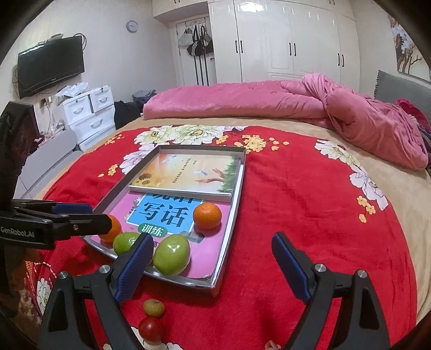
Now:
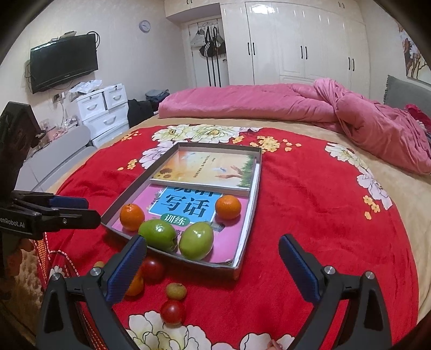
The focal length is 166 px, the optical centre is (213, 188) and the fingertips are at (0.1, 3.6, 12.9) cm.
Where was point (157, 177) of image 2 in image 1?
[135, 183]
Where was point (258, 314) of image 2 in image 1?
[240, 331]
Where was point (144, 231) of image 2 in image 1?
[117, 245]
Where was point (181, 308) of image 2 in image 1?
[159, 325]
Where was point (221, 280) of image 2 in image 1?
[199, 297]
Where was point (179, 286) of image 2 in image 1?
[156, 303]
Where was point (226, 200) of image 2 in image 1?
[204, 209]
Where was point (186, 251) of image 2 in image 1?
[160, 267]
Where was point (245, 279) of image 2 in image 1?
[226, 294]
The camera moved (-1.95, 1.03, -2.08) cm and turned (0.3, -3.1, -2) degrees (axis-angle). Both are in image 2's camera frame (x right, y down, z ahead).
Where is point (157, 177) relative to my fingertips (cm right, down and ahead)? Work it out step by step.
Same point in image 1: (135, 183)
Lens distortion: too large to triangulate
Estimated depth ≈ 33.6 cm
Right of the camera ≈ -12.0 cm
Down from the camera ≈ -2.3 cm
Offset = (right, down, depth) − fingertips = (-12.0, -2.3, 33.6) − (0.1, 3.6, 12.9) = (-12.1, -5.9, 20.7) cm
Between the fingers? no
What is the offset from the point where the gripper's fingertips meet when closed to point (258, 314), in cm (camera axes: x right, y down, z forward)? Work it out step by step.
Same point in image 1: (240, 331)
Lens distortion: too large to triangulate
Estimated depth ≈ 13.1 cm
Right of the camera ≈ 4.6 cm
Down from the camera ≈ 13.3 cm
Offset = (right, down, depth) − fingertips = (4.6, 13.3, 13.1) − (0.1, 3.6, 12.9) = (4.5, 9.7, 0.2) cm
Between the fingers? no
